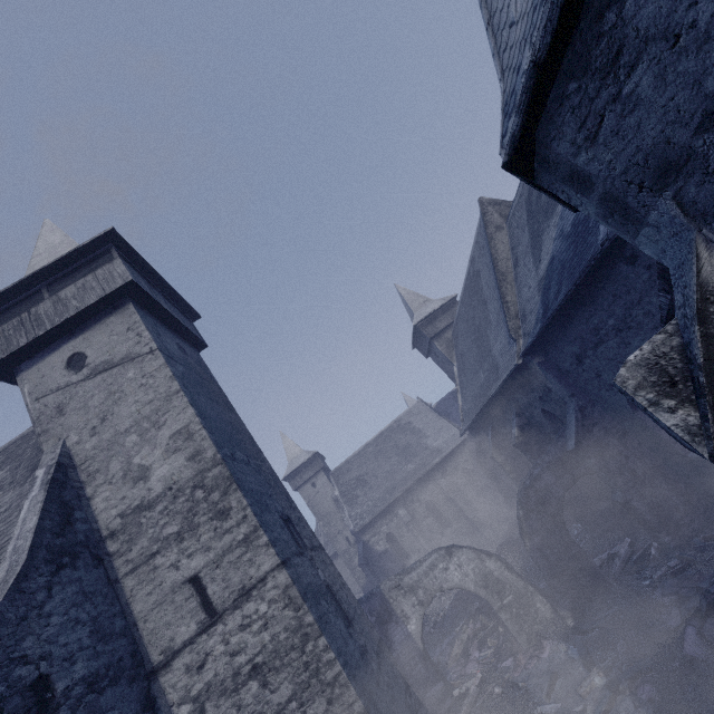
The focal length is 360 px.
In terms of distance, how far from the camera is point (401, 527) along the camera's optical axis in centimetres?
3058

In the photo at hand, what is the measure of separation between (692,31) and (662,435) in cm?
1172

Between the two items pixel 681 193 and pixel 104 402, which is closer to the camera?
pixel 681 193

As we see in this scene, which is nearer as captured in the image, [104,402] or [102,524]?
[102,524]

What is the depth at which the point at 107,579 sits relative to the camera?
619 centimetres

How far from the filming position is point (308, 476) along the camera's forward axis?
35469mm

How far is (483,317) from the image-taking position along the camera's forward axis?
58.0 feet

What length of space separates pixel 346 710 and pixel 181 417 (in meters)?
5.73

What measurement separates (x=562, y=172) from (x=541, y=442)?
599 inches

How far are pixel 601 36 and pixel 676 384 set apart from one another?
2.39m

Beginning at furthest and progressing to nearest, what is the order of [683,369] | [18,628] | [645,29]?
[18,628] → [683,369] → [645,29]

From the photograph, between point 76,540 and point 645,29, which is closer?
point 645,29

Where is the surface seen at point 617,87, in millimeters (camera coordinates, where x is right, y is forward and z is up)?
(1732, 2373, 1791)

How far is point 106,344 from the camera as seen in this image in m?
8.38

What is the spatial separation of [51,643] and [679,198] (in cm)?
830

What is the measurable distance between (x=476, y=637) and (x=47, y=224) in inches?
893

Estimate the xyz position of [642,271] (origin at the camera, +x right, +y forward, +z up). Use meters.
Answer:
(6.21, 7.78, 1.86)

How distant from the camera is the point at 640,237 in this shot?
2984 mm

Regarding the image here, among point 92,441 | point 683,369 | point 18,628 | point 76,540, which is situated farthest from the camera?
point 92,441

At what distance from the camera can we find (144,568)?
21.0 feet

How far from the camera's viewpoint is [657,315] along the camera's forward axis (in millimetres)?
8117

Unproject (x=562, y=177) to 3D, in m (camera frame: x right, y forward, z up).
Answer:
(1.83, 3.18, 1.59)

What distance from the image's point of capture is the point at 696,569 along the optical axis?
361 inches
